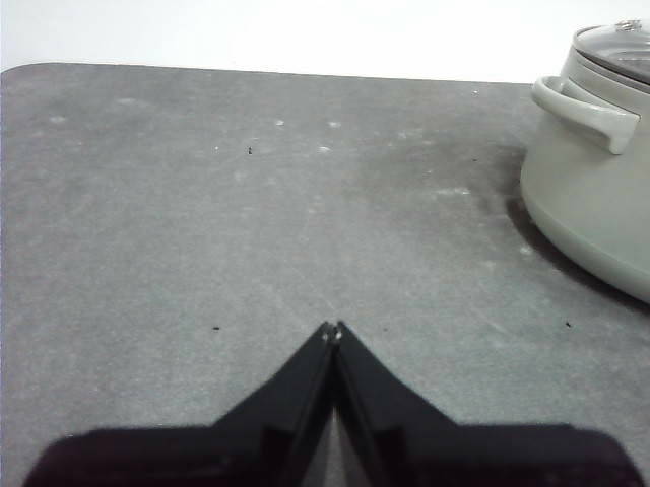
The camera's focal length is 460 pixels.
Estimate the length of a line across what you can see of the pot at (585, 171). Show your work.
Real size: about 17.8 cm
Edge pixels: (585, 29), (585, 268)
Apparent size = 268 - 29 = 239 px
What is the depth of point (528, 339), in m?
0.284
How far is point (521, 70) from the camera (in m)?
0.740
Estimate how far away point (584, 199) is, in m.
0.304
